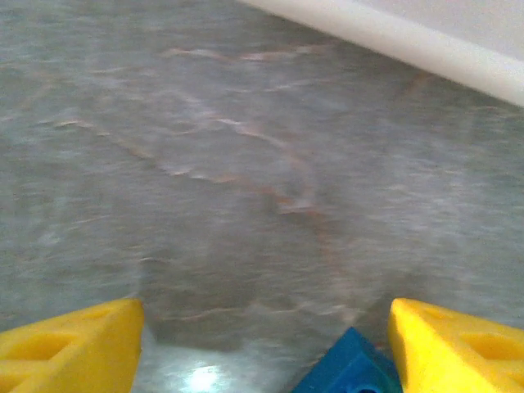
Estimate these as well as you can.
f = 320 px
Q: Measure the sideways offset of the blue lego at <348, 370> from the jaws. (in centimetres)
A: 2.3 centimetres to the right
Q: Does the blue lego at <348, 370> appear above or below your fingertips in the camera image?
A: below
